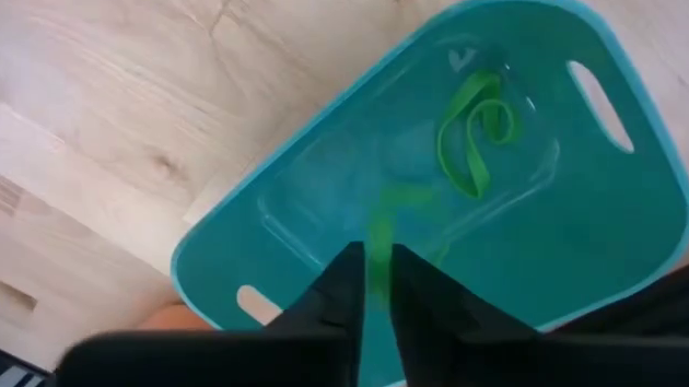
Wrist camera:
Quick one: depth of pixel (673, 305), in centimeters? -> 17.0 cm
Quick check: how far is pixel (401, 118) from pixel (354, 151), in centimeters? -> 2.5 cm
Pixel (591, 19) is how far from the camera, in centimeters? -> 7.3 cm
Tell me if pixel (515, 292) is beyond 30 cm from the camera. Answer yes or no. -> No
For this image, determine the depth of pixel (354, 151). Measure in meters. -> 0.158 m
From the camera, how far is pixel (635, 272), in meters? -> 0.108 m
